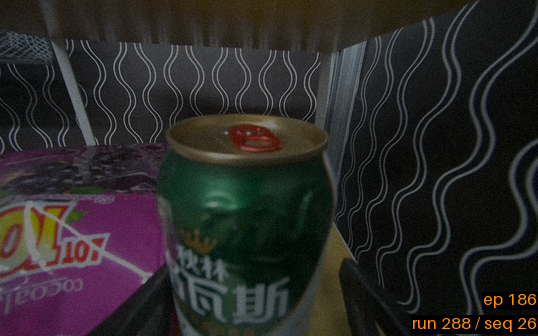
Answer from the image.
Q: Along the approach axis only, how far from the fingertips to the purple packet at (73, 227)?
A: 9mm
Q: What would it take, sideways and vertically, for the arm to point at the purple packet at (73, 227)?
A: 91mm to the left; 19mm up
